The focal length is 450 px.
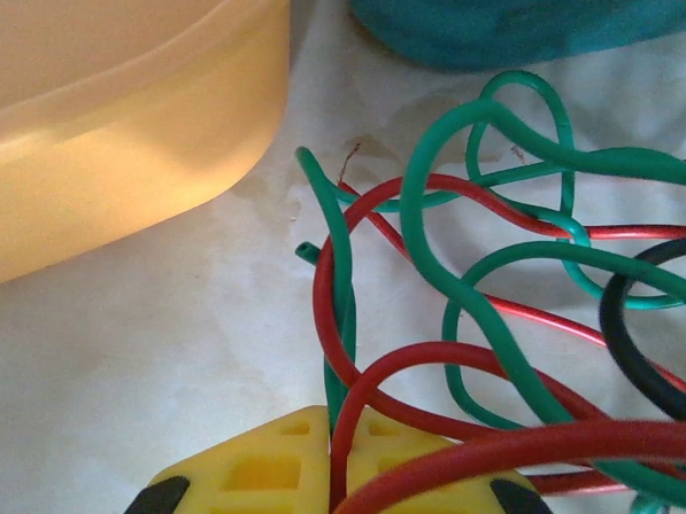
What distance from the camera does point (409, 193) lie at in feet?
0.214

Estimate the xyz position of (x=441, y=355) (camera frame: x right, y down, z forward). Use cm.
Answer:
(1.5, 1.5, 6.9)

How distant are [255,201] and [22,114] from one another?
71 mm

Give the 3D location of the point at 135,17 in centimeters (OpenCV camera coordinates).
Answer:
(-6.6, -7.6, 14.2)

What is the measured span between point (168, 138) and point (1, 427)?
8.7 centimetres

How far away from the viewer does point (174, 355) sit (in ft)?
0.377

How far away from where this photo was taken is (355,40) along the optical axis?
148 millimetres

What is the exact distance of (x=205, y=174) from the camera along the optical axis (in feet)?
0.349

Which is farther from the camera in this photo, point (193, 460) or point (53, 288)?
point (53, 288)

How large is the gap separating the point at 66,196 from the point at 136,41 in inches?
3.19

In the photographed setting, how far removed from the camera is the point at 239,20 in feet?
0.219

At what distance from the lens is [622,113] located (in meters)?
0.143

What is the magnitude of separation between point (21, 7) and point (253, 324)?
127mm

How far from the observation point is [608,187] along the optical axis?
135 millimetres

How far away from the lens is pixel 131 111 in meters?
0.065

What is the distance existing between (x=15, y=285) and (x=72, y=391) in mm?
34

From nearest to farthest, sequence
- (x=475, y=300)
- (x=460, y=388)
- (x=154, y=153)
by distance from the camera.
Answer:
(x=475, y=300) → (x=154, y=153) → (x=460, y=388)

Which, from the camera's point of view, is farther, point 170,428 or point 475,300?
point 170,428

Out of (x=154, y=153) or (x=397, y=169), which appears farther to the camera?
(x=397, y=169)

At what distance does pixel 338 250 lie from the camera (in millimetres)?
75

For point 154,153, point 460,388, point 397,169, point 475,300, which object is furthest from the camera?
point 397,169

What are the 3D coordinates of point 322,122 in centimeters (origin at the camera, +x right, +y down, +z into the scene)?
(-0.6, -4.1, 13.8)
